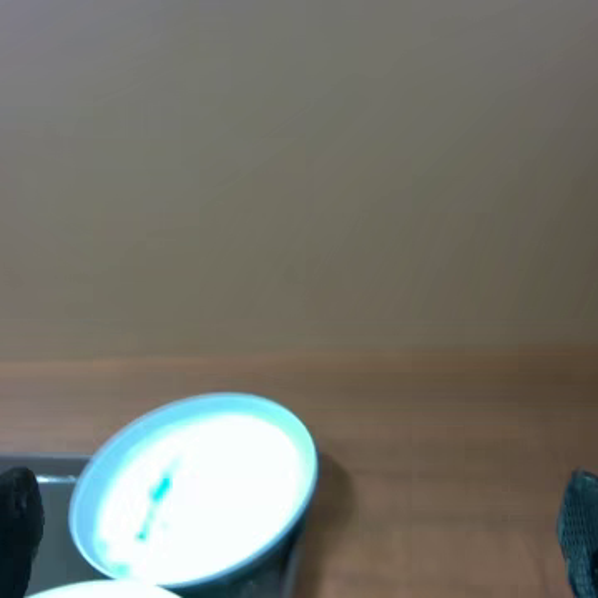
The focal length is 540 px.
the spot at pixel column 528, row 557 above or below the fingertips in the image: below
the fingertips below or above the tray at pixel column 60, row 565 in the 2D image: above
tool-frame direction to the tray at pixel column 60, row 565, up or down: down
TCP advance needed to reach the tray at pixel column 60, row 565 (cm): 19.2
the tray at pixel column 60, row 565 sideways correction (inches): left 6.7
